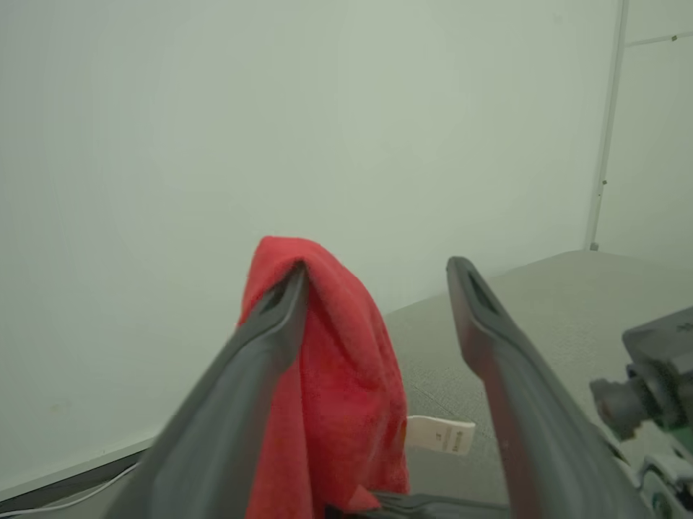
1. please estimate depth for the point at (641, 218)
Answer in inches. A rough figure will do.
44
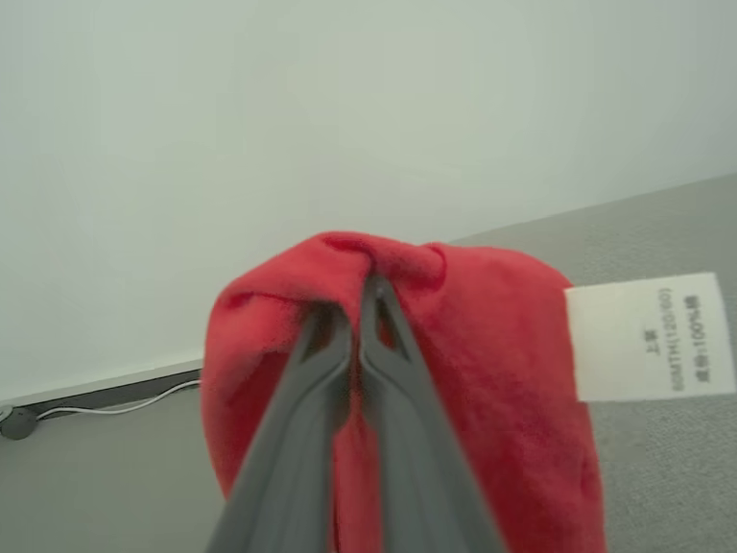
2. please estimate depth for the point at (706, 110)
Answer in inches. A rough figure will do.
30
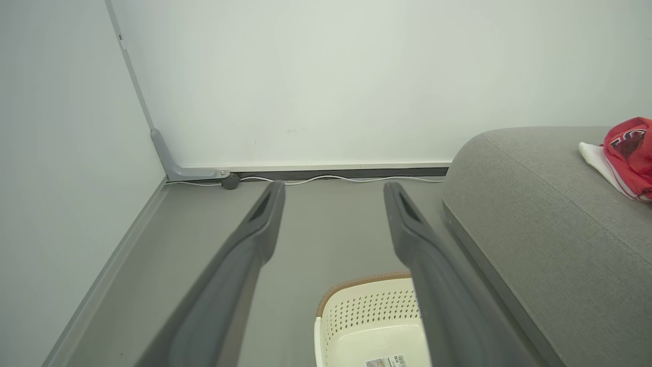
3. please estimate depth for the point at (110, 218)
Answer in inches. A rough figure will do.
22
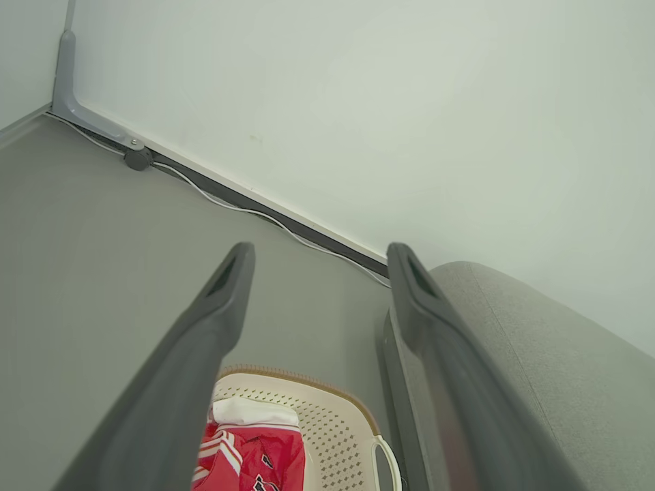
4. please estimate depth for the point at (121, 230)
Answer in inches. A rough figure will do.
25
